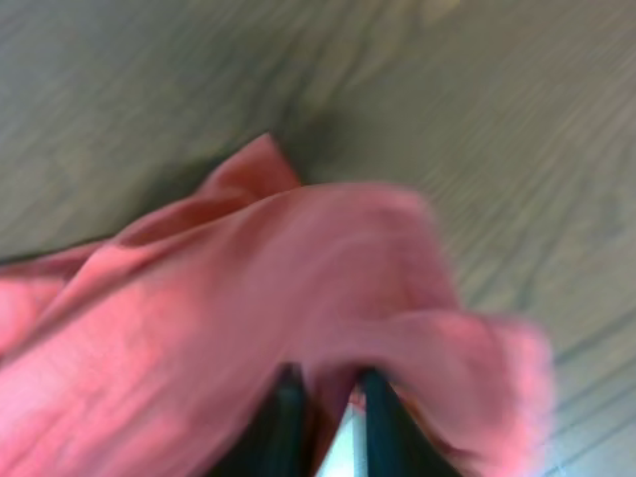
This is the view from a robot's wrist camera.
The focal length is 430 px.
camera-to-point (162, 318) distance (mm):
268
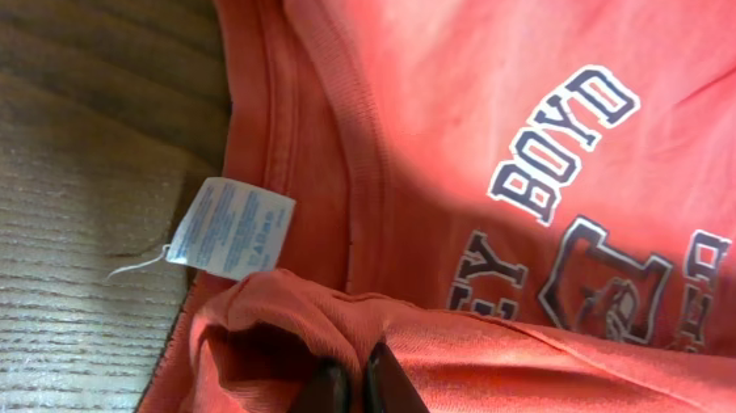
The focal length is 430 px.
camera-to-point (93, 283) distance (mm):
131
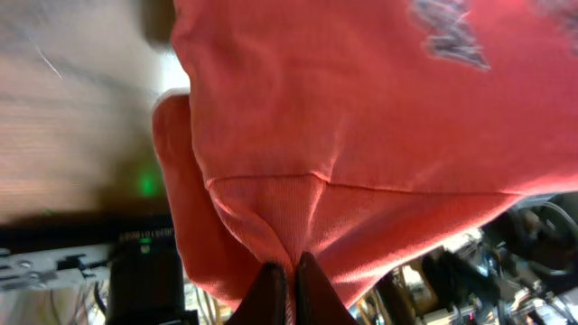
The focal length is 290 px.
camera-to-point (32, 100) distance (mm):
173
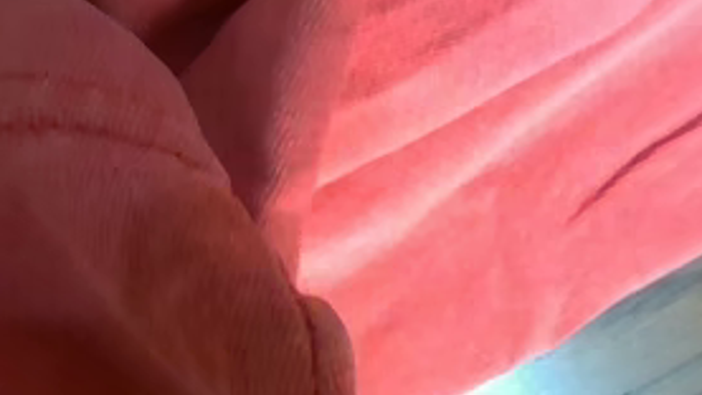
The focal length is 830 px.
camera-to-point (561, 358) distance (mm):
185
